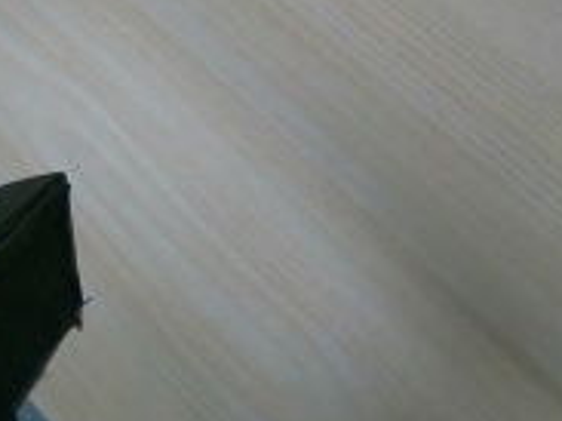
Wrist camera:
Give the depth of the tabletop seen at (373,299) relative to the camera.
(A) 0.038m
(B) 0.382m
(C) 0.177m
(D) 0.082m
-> C
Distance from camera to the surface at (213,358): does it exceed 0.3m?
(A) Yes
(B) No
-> B
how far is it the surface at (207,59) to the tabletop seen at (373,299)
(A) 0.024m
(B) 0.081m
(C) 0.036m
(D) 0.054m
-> B
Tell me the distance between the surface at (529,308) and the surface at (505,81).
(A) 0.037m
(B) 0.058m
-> B
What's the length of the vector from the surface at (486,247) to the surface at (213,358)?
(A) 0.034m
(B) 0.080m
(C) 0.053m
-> B
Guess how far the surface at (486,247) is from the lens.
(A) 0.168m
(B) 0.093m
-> A
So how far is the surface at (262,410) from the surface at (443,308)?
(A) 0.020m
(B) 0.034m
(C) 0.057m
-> C
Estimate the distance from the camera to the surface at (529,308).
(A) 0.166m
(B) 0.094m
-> A
